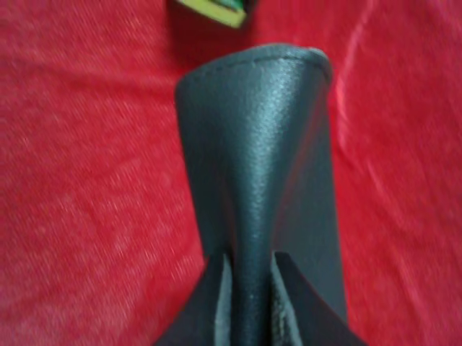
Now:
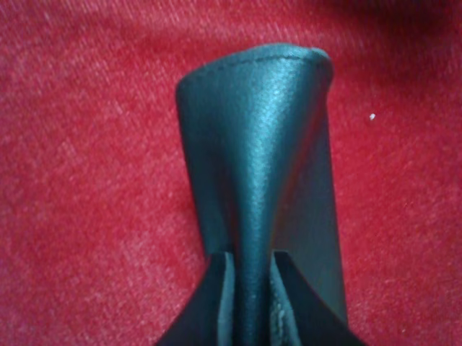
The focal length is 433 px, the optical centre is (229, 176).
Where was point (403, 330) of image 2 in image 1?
hidden
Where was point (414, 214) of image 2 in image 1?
hidden
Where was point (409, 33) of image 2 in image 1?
hidden
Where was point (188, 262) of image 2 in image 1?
[98, 211]
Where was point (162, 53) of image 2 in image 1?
[83, 91]
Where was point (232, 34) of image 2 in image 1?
[125, 82]
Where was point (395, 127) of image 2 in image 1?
hidden
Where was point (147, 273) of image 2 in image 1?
[73, 218]
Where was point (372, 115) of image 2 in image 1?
hidden
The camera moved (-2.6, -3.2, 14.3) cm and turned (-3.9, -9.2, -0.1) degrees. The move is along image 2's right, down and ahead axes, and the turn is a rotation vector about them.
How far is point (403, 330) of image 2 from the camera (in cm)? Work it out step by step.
Same point in image 1: hidden, so can't triangulate
Estimated depth ~ 18.9 cm
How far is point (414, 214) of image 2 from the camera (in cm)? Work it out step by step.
Same point in image 1: hidden, so can't triangulate
Estimated depth ~ 18.6 cm
